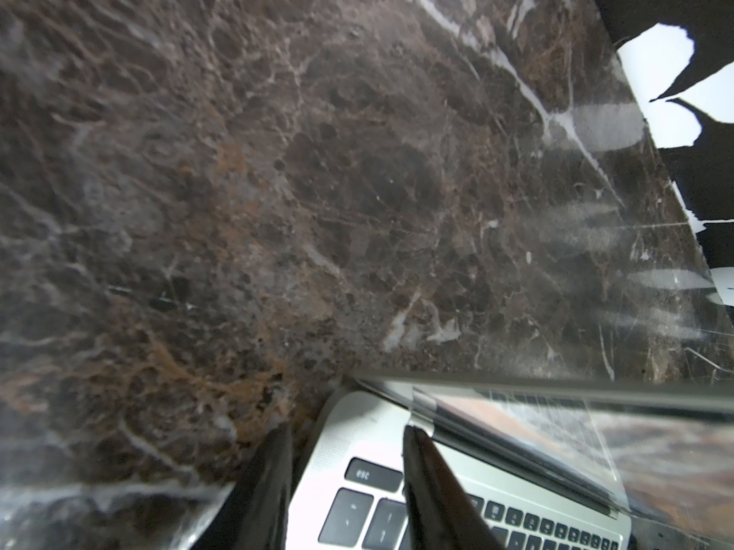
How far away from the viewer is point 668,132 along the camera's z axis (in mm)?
317

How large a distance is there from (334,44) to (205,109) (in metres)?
0.05

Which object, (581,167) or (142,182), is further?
(581,167)

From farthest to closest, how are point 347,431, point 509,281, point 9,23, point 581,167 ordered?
point 581,167 > point 509,281 > point 347,431 > point 9,23

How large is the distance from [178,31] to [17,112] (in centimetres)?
4.0

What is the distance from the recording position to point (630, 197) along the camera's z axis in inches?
10.56

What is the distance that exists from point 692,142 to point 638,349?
201 millimetres

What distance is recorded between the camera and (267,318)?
0.09 m

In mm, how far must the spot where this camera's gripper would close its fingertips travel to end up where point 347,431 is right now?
8

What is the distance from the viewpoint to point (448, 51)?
0.14 metres

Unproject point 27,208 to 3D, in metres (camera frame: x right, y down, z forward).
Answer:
(-0.073, -0.013, 0.061)

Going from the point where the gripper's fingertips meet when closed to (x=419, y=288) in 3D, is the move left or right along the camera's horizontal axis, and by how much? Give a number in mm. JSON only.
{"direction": "right", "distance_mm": 28}

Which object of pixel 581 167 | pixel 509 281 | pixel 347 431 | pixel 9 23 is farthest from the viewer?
pixel 581 167

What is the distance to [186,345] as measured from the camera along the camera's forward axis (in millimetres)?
80

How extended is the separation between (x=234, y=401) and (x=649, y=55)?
0.38 meters

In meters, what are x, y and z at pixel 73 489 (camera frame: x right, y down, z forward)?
(-0.068, 0.047, 0.068)

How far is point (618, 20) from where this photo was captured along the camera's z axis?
0.797 feet

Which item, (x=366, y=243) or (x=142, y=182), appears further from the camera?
(x=366, y=243)

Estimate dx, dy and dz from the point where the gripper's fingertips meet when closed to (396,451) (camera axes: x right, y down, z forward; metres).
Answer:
(0.017, 0.012, 0.018)

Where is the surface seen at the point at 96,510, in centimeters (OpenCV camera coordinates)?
(-6.5, 5.3, 7.1)

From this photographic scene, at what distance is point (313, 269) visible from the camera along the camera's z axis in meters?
0.10

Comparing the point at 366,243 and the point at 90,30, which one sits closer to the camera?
the point at 90,30

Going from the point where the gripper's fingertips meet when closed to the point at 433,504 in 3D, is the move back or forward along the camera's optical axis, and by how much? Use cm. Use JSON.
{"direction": "back", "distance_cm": 2.7}

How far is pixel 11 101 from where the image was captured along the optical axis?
0.192ft

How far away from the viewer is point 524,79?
0.17 metres

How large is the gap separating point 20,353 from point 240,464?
0.06 meters
